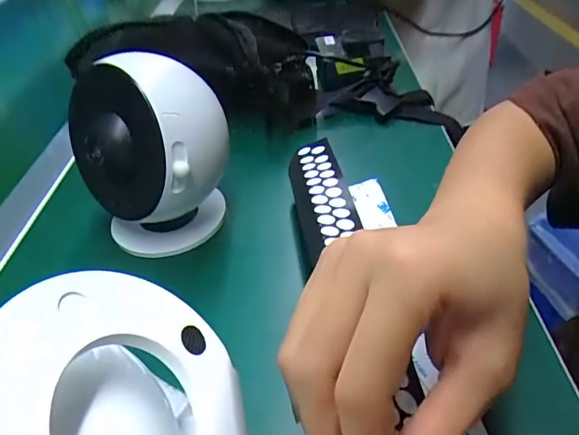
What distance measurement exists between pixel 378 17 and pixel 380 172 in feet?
1.268

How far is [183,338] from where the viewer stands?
0.143 m

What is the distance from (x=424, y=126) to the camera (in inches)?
16.70

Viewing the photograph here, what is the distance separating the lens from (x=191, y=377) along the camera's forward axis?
0.140 m

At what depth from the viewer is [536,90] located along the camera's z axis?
298 mm

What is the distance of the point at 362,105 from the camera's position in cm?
43.5

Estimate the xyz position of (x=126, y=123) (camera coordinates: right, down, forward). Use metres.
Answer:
(-0.096, -0.055, 0.267)

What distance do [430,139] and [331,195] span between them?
0.653 ft

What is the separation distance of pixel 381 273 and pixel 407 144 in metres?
0.325

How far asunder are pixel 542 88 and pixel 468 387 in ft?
0.780

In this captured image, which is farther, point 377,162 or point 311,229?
point 377,162

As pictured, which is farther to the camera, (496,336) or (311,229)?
(311,229)

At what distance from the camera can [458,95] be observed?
87.5 centimetres

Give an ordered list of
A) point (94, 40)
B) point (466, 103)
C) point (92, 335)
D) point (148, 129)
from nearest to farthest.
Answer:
1. point (92, 335)
2. point (148, 129)
3. point (94, 40)
4. point (466, 103)

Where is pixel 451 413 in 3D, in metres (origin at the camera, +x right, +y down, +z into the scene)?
(0.048, 0.058, 0.134)

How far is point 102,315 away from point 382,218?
9.02 inches

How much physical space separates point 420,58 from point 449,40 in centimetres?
8.2

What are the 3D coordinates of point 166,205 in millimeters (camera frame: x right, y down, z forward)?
(-76, -7, 279)

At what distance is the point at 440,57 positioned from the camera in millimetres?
774

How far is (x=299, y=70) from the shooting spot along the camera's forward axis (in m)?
0.437

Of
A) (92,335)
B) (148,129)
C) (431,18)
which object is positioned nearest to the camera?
(92,335)

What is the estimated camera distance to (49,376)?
108 mm

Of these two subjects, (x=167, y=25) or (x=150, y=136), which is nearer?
(x=150, y=136)
